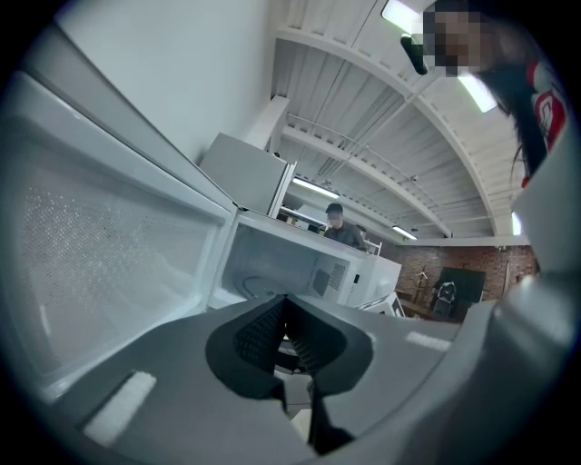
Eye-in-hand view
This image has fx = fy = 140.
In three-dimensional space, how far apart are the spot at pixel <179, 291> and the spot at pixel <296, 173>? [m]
3.629 meters
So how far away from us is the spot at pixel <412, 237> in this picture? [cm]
Its depth is about 329.6 centimeters.
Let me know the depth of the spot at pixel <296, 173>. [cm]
About 339.7 centimeters.
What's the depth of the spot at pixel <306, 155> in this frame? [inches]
100.8 inches, roughly.
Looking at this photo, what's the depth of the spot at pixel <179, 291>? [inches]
5.9 inches or so.
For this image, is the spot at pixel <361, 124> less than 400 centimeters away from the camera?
Yes.
